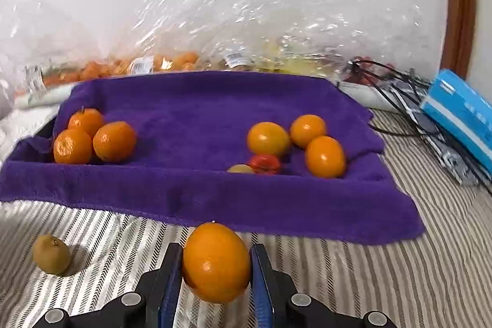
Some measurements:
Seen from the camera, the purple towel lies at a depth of 29.3 cm.
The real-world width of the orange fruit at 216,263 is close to 3.0 cm.
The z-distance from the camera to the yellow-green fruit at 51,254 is 13.7 cm.
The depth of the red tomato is 18.5 cm.
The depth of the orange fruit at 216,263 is 10.2 cm.
